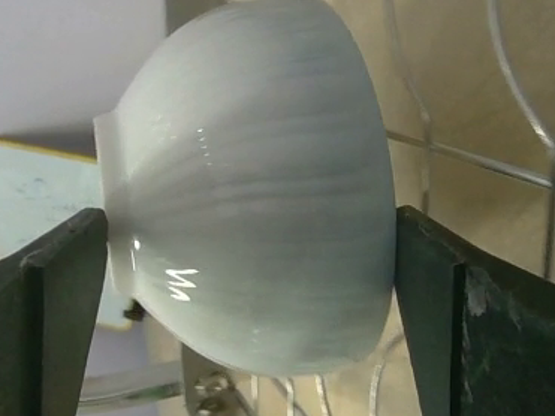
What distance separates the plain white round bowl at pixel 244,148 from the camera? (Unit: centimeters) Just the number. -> 12.5
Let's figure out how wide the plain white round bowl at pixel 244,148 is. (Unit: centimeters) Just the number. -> 6.8
